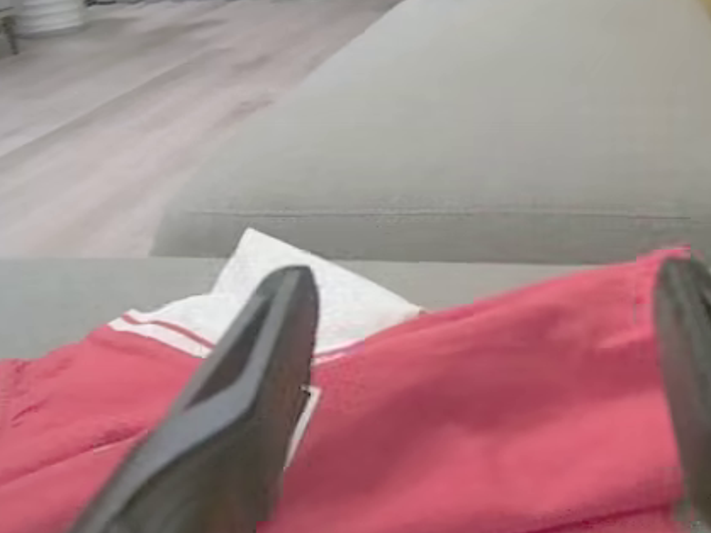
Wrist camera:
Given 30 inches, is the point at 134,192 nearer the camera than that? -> No
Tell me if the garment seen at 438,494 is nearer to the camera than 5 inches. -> No
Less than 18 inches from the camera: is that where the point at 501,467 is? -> Yes
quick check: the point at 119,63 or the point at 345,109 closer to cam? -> The point at 345,109
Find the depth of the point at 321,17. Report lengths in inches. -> 133.9 inches
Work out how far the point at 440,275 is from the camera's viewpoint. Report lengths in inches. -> 18.2 inches
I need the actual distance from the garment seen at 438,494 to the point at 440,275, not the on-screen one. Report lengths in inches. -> 8.0 inches
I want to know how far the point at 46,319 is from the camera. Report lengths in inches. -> 18.4 inches
